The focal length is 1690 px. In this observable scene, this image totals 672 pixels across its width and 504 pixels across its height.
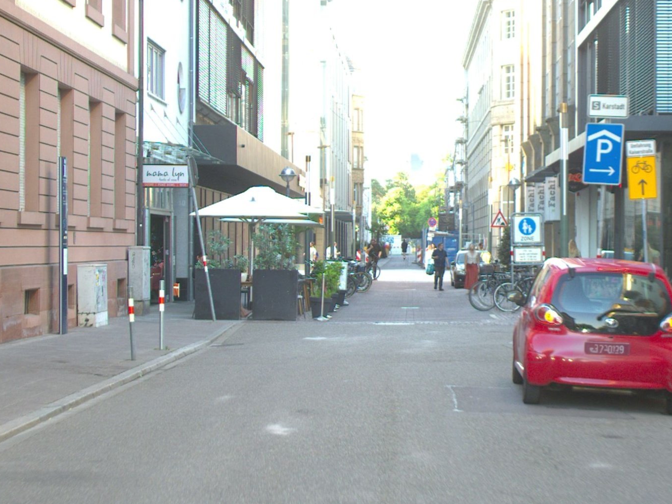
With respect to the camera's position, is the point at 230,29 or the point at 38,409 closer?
the point at 38,409

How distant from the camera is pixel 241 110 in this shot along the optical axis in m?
51.6

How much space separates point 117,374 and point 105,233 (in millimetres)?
10894

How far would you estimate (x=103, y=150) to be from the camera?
30.6 meters

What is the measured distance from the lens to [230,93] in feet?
161

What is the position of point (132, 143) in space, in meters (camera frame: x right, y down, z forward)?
(-4.15, -2.21, 34.60)

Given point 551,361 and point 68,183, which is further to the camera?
point 68,183

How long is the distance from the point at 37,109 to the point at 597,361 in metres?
12.8

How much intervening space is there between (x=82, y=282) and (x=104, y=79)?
4142 mm

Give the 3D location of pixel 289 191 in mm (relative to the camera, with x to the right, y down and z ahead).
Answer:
(-1089, -1390, 39224)

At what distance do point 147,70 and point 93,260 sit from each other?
6.89 meters

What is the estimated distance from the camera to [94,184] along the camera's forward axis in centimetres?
2971

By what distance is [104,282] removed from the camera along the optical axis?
96.1ft

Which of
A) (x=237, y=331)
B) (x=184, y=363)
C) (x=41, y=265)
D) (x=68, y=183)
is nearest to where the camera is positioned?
(x=184, y=363)

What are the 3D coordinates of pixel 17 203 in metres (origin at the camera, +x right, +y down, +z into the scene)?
(-4.55, -0.69, 24.19)

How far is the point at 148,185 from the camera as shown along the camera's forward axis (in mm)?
35550

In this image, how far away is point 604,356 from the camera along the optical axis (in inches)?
634

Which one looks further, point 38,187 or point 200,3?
point 200,3

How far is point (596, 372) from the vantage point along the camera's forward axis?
1611 cm

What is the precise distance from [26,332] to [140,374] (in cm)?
462

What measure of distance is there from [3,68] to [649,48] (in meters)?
20.3

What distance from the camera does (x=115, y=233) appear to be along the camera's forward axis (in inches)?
1257

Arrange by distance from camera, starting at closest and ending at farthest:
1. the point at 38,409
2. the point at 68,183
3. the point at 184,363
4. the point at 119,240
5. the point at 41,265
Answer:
the point at 38,409 < the point at 184,363 < the point at 41,265 < the point at 68,183 < the point at 119,240
